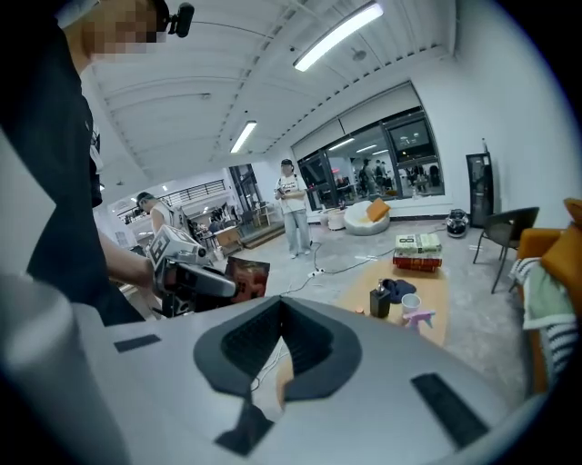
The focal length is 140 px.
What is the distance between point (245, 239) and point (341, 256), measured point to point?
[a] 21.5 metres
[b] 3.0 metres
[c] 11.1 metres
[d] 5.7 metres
[b] 3.0 metres
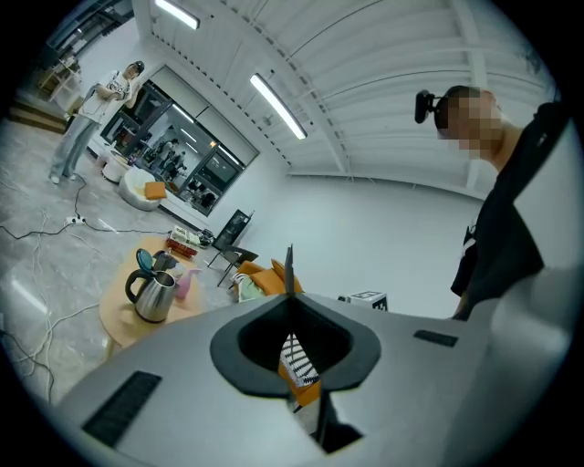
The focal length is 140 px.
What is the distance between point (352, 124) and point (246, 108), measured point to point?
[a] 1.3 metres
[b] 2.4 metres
[b] 2.4 metres
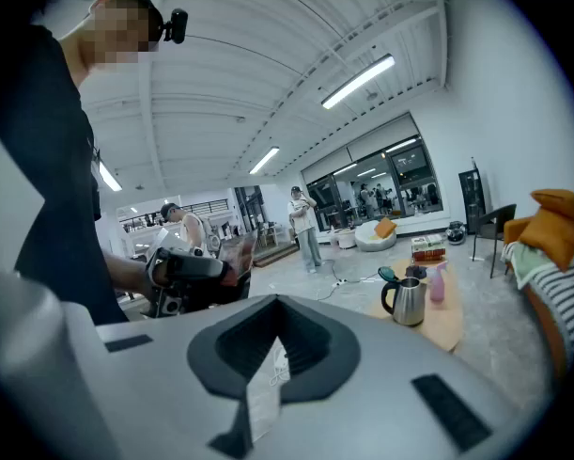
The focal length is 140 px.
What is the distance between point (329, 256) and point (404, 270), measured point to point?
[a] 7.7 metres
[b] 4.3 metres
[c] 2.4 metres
[c] 2.4 metres
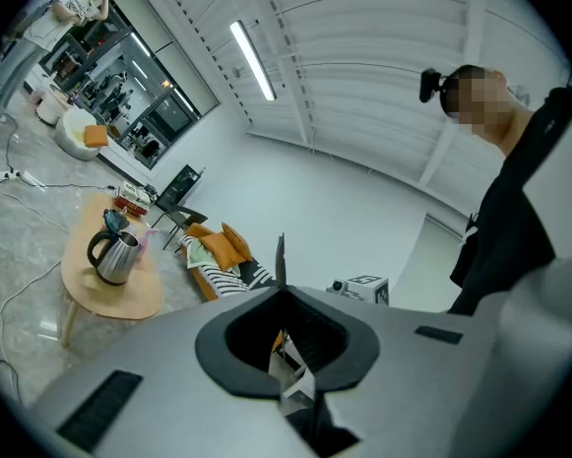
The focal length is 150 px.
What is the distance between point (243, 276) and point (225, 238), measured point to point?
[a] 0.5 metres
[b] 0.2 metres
[a] 0.5 metres
